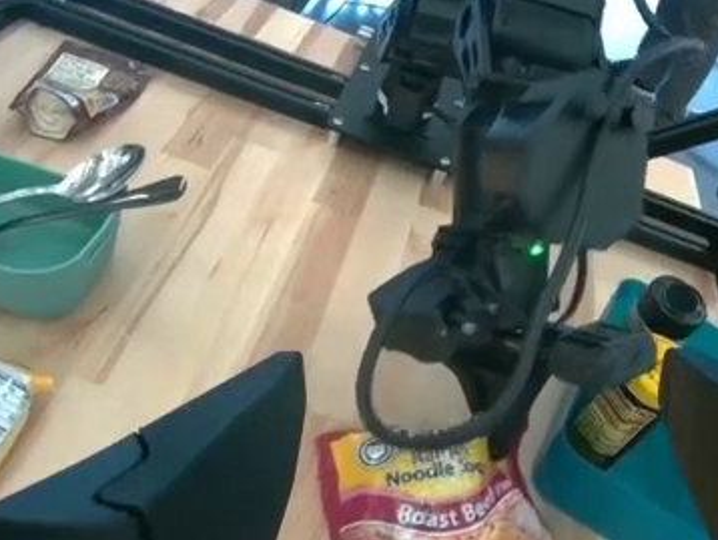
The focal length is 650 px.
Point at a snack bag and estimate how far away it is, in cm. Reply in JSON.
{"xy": [438, 532], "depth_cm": 35.3}
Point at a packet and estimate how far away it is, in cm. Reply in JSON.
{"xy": [91, 81], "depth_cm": 56.7}
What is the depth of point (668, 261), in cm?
66.2
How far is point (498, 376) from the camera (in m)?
0.372
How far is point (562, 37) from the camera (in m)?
0.344
